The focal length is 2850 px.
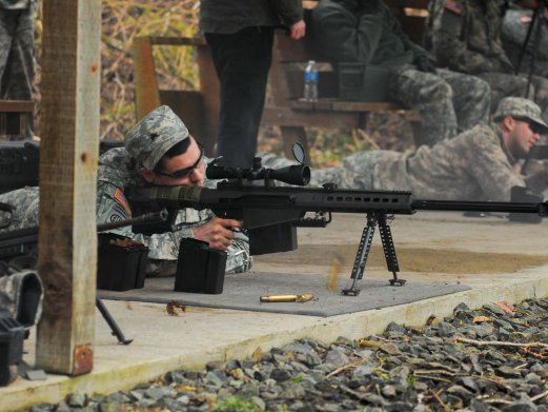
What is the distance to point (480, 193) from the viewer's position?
2324cm

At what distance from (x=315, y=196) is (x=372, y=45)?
42.5 feet

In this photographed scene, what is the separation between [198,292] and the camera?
12920 millimetres

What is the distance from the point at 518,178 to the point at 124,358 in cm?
1334

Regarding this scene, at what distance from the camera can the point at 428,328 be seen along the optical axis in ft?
42.0

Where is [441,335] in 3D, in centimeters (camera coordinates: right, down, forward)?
(74, 57, 1261)

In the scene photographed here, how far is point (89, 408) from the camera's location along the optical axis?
8779 mm

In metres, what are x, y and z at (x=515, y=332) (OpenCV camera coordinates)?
(1.11, 0.58, 13.08)

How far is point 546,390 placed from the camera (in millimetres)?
10700

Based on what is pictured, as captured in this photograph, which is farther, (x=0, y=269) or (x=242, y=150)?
(x=242, y=150)

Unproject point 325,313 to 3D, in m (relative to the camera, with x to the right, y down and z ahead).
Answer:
(0.21, 0.44, 11.72)

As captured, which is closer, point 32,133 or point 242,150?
point 242,150

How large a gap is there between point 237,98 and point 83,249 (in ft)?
34.5

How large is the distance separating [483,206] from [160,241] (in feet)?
6.21

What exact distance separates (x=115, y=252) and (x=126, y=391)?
3.72 m

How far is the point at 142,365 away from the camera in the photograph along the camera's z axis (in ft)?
31.0

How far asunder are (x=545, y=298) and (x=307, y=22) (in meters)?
11.2

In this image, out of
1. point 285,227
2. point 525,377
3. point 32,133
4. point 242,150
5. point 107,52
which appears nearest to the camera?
point 525,377

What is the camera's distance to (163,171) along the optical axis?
13709mm

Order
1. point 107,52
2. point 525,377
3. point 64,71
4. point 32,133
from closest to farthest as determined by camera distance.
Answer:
1. point 64,71
2. point 525,377
3. point 32,133
4. point 107,52

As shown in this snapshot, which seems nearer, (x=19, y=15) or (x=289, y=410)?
(x=289, y=410)

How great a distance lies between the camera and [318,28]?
2616 cm

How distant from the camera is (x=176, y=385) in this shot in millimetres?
9561
